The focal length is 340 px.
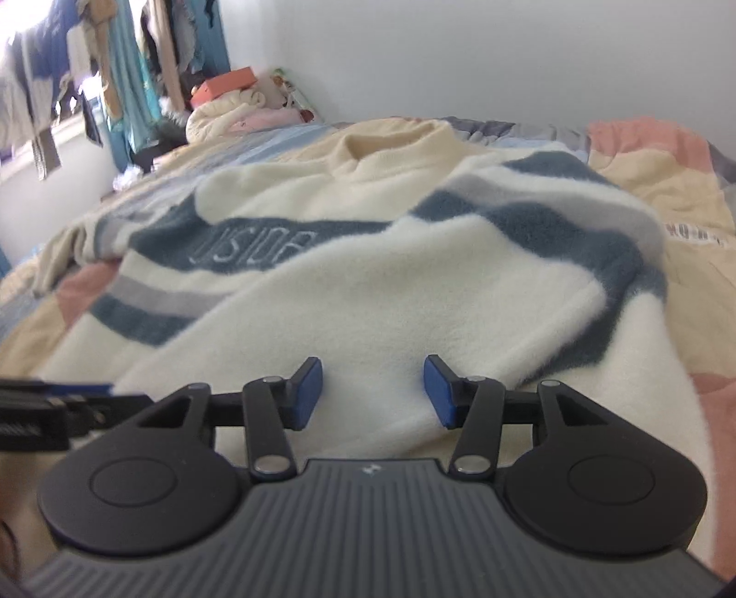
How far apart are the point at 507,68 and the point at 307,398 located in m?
1.624

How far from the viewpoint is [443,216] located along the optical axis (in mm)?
225

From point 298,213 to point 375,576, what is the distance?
0.340 m

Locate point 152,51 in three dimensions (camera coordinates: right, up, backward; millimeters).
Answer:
(-1121, 1181, -1175)

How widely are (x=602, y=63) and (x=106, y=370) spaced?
1730mm

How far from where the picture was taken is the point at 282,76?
1799 mm

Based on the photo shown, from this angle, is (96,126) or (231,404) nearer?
(231,404)

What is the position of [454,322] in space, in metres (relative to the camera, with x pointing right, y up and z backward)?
(0.040, -0.019, -0.161)

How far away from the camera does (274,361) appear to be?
16.4cm

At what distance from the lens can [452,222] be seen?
20.5 centimetres

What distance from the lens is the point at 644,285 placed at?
126 millimetres

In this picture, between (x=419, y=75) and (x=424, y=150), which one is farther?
(x=419, y=75)

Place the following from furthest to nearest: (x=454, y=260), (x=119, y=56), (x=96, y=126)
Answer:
(x=96, y=126) → (x=119, y=56) → (x=454, y=260)

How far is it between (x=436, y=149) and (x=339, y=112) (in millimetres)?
1650

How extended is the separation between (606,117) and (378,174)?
53.97 inches

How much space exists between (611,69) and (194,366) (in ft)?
5.476

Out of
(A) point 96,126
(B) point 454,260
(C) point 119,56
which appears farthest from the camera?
(A) point 96,126

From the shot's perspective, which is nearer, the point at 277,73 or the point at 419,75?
the point at 419,75

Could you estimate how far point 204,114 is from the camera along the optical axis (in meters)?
1.645

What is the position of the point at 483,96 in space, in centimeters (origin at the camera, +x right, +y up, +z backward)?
(51.7, 86.2, -136.2)

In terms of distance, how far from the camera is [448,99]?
57.27 inches

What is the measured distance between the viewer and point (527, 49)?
1124mm

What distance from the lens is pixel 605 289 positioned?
131mm
